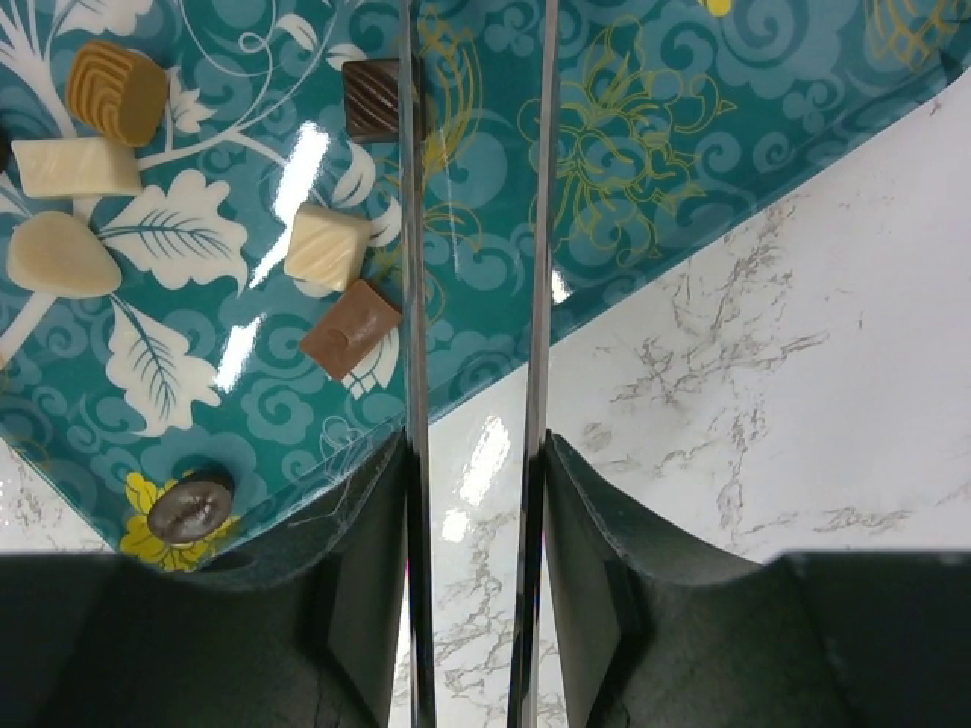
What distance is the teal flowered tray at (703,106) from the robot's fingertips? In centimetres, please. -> 14.6 centimetres
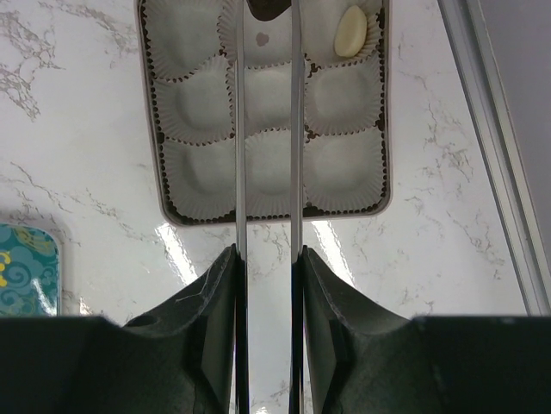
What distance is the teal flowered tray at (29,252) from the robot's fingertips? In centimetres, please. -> 29.4 centimetres
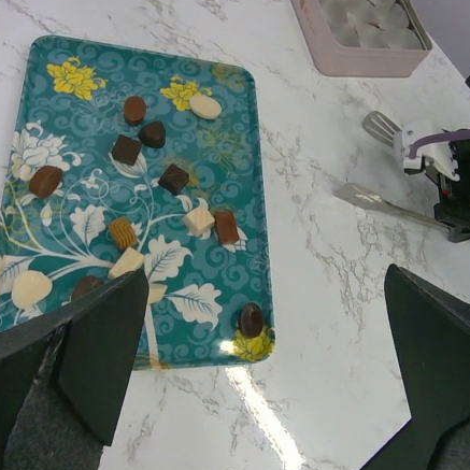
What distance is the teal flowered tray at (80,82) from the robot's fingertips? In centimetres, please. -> 44.2 centimetres
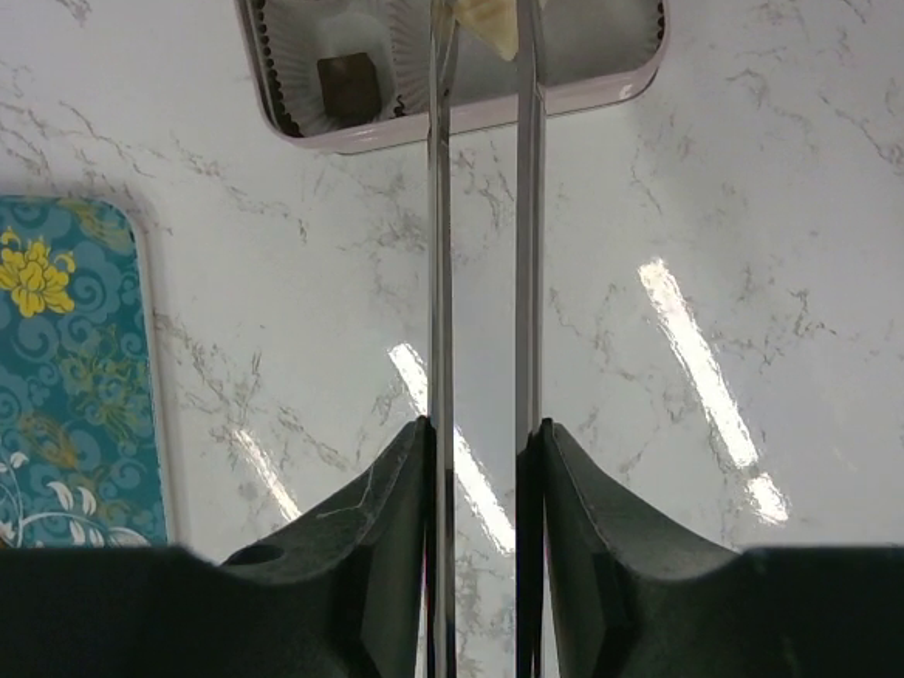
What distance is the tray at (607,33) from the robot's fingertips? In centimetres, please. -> 22.6 centimetres
